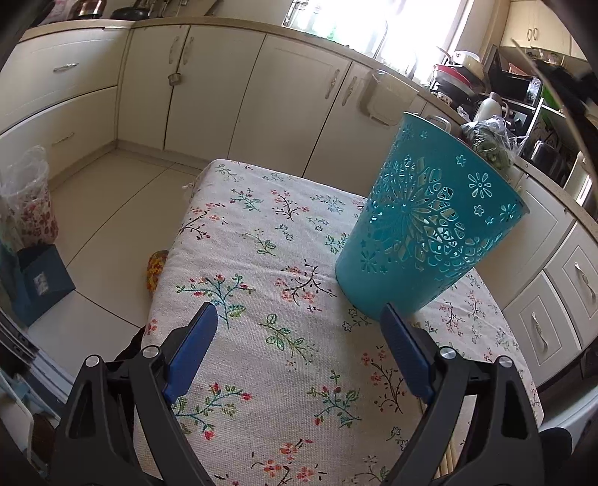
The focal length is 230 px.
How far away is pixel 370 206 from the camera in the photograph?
0.587 ft

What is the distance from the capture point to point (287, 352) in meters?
0.144

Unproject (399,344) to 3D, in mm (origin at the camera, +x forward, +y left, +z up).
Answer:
(88, -45, -45)

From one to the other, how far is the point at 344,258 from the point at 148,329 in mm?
173

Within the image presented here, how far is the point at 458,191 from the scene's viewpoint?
0.110 m

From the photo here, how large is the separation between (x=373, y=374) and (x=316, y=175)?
985 millimetres

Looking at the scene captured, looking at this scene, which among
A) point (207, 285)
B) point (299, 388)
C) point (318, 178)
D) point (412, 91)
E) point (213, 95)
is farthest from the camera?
point (318, 178)

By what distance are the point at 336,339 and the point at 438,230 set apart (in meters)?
0.109

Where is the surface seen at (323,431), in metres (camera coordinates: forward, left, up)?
(0.106, -0.016, -0.117)

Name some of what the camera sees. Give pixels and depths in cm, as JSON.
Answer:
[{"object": "floral tablecloth", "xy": [270, 262], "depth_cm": 20.0}, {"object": "teal cut-out basket", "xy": [429, 224], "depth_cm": 13.0}]

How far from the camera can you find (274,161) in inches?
39.94

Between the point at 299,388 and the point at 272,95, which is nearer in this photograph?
the point at 299,388

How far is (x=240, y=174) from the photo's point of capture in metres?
0.288

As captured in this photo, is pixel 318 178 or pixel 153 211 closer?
pixel 153 211

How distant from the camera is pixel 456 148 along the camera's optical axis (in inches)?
3.98

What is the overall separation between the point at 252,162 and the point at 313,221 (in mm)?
860

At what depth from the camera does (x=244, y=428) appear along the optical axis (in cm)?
9.5

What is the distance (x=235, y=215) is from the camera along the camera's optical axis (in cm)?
22.6
